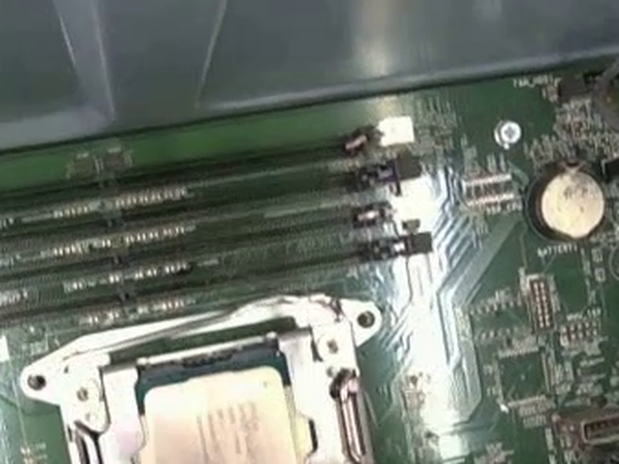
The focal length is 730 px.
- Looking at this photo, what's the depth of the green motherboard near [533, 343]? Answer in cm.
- 22.4 cm.
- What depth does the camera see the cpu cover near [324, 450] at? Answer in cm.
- 20.0 cm.
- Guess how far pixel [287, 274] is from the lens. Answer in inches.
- 8.2 in.
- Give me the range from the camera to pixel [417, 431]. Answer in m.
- 0.214 m.
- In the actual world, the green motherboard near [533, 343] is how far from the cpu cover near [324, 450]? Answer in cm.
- 7.2 cm.
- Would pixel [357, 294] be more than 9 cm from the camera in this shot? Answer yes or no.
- Yes.
